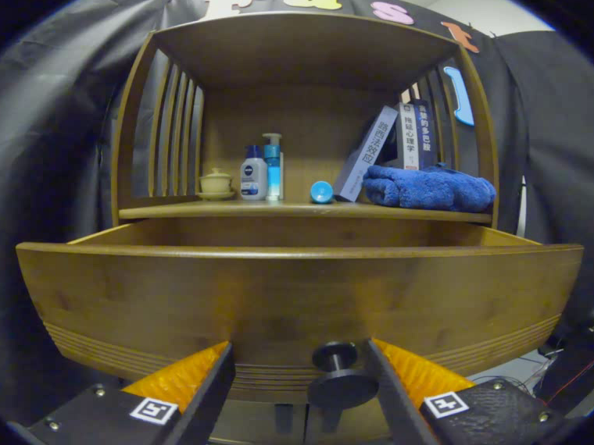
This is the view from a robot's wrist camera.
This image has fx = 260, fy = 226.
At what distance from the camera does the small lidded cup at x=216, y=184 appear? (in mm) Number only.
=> 528
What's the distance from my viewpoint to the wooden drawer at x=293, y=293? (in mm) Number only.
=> 126
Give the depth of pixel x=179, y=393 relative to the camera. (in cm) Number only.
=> 7.4
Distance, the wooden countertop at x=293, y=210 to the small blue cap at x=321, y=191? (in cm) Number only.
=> 8.4
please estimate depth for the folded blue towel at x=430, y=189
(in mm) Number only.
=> 288
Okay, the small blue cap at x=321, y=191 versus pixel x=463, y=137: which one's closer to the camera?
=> small blue cap at x=321, y=191
